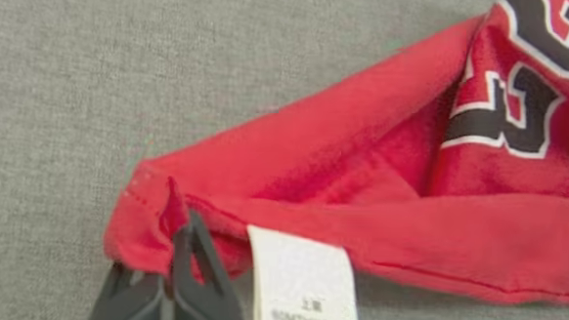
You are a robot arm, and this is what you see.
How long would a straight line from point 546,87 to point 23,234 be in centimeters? 21.3
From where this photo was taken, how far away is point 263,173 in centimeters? 15.1
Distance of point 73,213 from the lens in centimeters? 14.4
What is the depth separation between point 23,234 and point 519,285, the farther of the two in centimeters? 6.6
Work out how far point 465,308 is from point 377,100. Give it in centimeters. 8.7
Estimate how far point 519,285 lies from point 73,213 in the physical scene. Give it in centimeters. 16.4
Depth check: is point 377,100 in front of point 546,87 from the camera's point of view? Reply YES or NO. YES.
